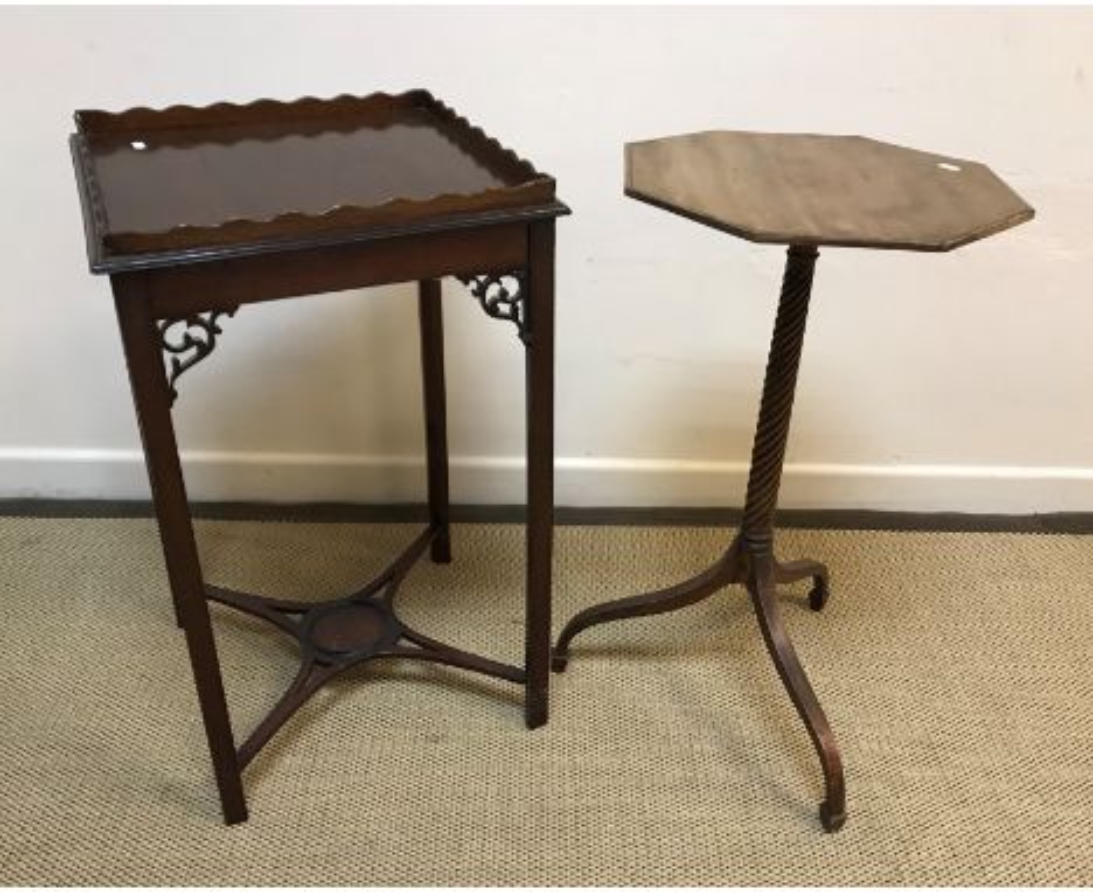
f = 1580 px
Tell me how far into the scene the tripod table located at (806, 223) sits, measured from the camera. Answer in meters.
1.605
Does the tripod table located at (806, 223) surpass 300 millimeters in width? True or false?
True
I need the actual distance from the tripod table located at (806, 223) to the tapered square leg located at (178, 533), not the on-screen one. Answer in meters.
0.729
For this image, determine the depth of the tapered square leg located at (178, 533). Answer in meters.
1.662
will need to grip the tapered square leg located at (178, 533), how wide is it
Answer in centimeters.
3.4
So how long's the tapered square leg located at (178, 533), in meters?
0.577
